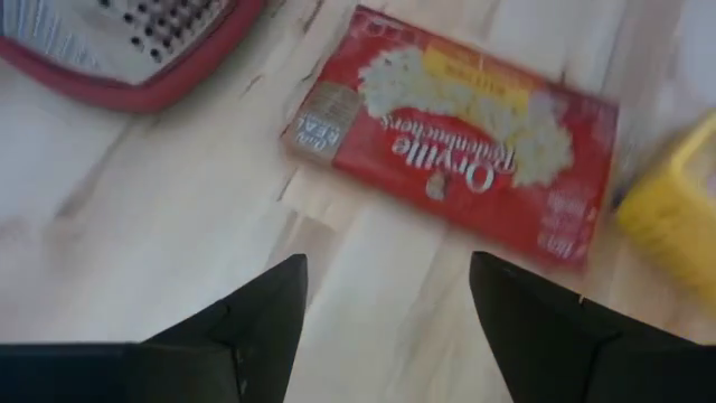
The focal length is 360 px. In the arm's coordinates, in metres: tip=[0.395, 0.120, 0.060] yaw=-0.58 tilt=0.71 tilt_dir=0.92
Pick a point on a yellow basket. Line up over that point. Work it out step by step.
Yellow basket: pixel (667, 208)
Where the gripper would land: (372, 295)
Error right in the picture ≈ 0.121 m
Error up in the picture ≈ 0.031 m
Picture right, in the arm's axes = (cos(yaw), sin(yaw)) = (cos(-0.58), sin(-0.58)) = (0.836, -0.548)
Picture up, in the arm's axes = (-sin(yaw), cos(yaw)) = (0.548, 0.836)
Move = error right · picture right + error up · picture up = 0.121 · (0.836, -0.548) + 0.031 · (0.548, 0.836) = (0.118, -0.040) m
New position = tip + move = (0.395, 0.120) + (0.118, -0.040) = (0.513, 0.080) m
Length of the move = √(0.118² + (-0.040)²) = 0.125 m
Lined up before moving (within 0.02 m)? 0.125 ≥ 0.02, so no
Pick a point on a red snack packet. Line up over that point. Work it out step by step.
Red snack packet: pixel (443, 124)
Where the gripper would land: (372, 295)
Error right in the picture ≈ 0.035 m
Error up in the picture ≈ 0.085 m
Picture right, in the arm's axes = (cos(yaw), sin(yaw)) = (cos(-0.58), sin(-0.58)) = (0.836, -0.548)
Picture up, in the arm's axes = (-sin(yaw), cos(yaw)) = (0.548, 0.836)
Move = error right · picture right + error up · picture up = 0.035 · (0.836, -0.548) + 0.085 · (0.548, 0.836) = (0.076, 0.052) m
New position = tip + move = (0.395, 0.120) + (0.076, 0.052) = (0.471, 0.172) m
Length of the move = √(0.076² + 0.052²) = 0.092 m
Lined up before moving (within 0.02 m)? 0.092 ≥ 0.02, so no
